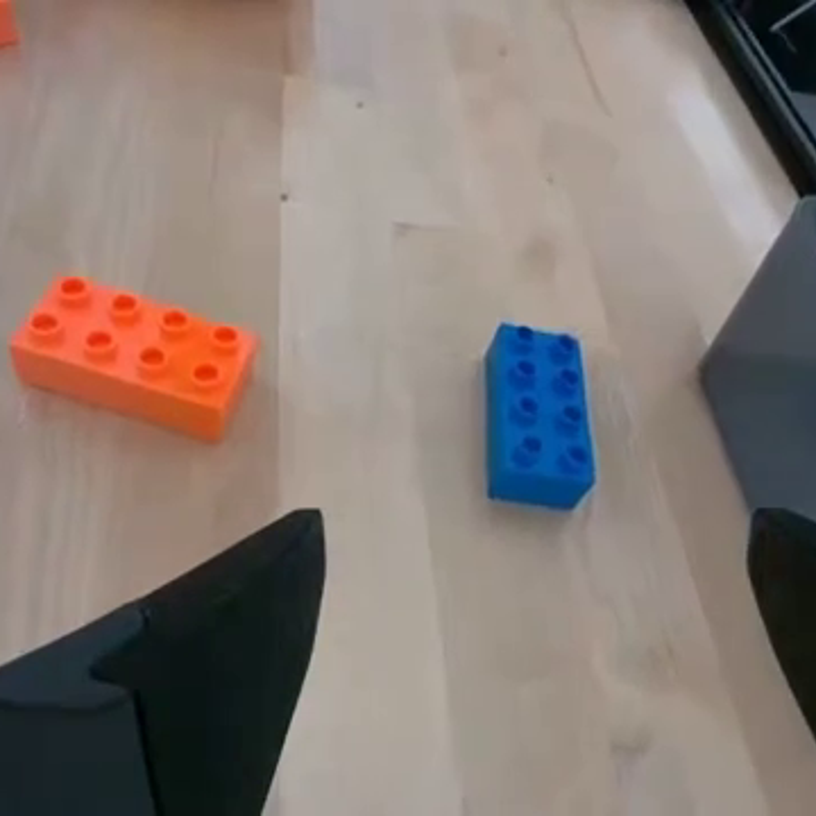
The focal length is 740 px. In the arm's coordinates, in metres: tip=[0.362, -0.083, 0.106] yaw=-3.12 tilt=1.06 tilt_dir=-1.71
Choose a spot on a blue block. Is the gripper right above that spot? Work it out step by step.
Blue block: at (538, 418)
Spot straight below the gripper: (388, 742)
Error right in the picture ≈ 0.040 m
Error up in the picture ≈ 0.099 m
Picture right, in the arm's axes = (cos(yaw), sin(yaw)) = (cos(-3.12), sin(-3.12)) = (-1.000, -0.022)
Picture up, in the arm's axes = (-sin(yaw), cos(yaw)) = (0.022, -1.000)
Move = error right × picture right + error up × picture up = 0.040 × (-1.000, -0.022) + 0.099 × (0.022, -1.000) = (-0.038, -0.100) m
New position = tip + move = (0.362, -0.083) + (-0.038, -0.100) = (0.324, -0.183) m
Length of the move = √((-0.038)² + (-0.100)²) = 0.107 m
Lined up (within 0.02 m)? 0.107 ≥ 0.02, so no
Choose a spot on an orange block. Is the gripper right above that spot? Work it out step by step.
Orange block: at (114, 350)
Spot straight below the gripper: (388, 742)
Error right in the picture ≈ -0.093 m
Error up in the picture ≈ 0.094 m
Picture right, in the arm's axes = (cos(yaw), sin(yaw)) = (cos(-3.12), sin(-3.12)) = (-1.000, -0.022)
Picture up, in the arm's axes = (-sin(yaw), cos(yaw)) = (0.022, -1.000)
Move = error right × picture right + error up × picture up = -0.093 × (-1.000, -0.022) + 0.094 × (0.022, -1.000) = (0.095, -0.092) m
New position = tip + move = (0.362, -0.083) + (0.095, -0.092) = (0.457, -0.175) m
Length of the move = √(0.095² + (-0.092)²) = 0.132 m
Lined up (within 0.02 m)? 0.132 ≥ 0.02, so no
